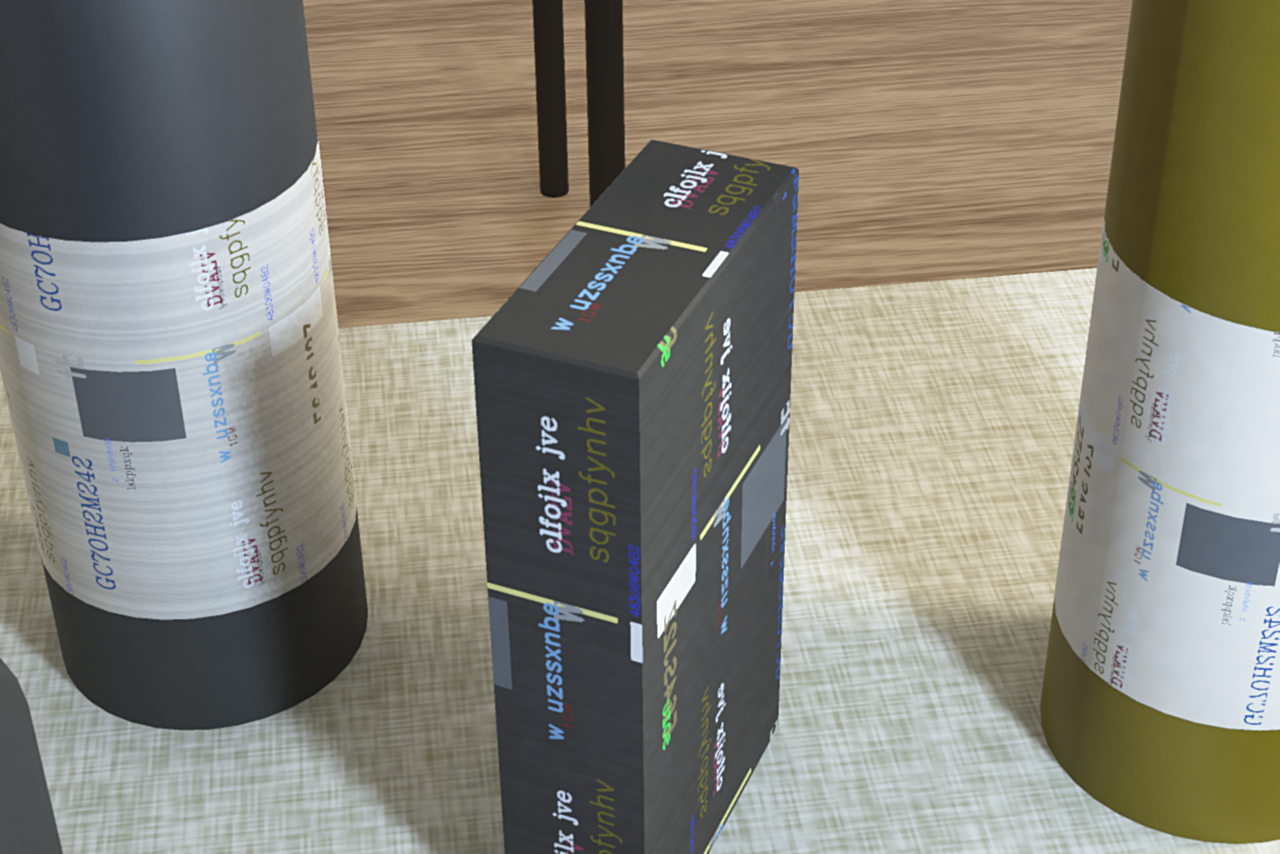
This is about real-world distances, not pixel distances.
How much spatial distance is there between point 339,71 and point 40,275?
183.0cm

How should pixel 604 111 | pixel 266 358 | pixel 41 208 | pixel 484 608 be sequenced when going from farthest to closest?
1. pixel 604 111
2. pixel 484 608
3. pixel 266 358
4. pixel 41 208

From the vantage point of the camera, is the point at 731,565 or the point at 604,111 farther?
the point at 604,111

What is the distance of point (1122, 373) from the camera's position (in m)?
0.507

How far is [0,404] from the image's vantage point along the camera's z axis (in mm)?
727

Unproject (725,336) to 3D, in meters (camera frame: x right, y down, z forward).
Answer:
(0.019, -0.020, 0.472)

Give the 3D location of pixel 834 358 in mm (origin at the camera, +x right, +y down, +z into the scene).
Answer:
(67, -23, 745)

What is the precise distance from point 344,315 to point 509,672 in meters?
1.452

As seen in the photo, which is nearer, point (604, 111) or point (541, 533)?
point (541, 533)

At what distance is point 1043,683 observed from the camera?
1.955 ft

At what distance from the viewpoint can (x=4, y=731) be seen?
32.0cm

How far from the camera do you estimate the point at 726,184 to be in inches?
19.23

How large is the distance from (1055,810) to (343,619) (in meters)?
0.201

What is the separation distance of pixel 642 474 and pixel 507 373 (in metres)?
0.034

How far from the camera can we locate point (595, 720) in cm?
48.6

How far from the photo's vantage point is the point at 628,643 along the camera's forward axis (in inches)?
18.43

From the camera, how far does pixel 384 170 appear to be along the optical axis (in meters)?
2.129

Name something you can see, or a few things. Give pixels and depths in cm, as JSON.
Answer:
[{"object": "box", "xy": [640, 506], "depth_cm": 44.5}]
